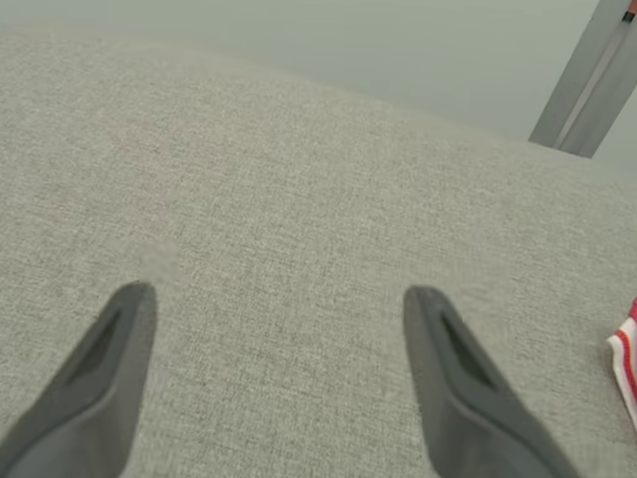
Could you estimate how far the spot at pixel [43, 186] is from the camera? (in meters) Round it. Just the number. 0.27
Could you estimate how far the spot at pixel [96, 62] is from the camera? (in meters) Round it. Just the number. 0.39
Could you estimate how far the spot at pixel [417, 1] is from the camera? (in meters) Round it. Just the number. 0.69
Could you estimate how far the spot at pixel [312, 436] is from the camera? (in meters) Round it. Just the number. 0.21
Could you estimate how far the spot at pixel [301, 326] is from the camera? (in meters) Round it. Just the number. 0.24
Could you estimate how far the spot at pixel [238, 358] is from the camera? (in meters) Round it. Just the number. 0.22
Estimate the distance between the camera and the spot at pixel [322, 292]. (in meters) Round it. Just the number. 0.26
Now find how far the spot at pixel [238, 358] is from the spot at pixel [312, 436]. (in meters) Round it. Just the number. 0.04
